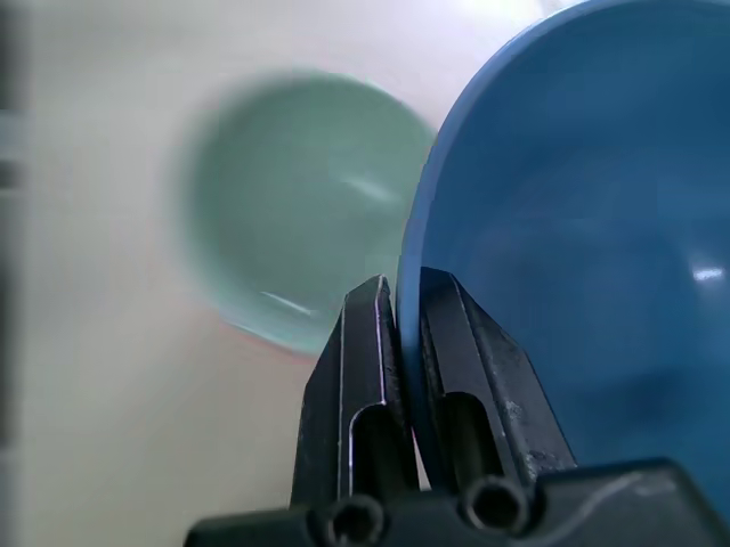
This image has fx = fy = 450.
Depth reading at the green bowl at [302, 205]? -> 0.248 metres
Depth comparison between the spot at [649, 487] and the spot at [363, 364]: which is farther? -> the spot at [363, 364]
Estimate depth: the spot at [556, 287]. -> 0.131 metres
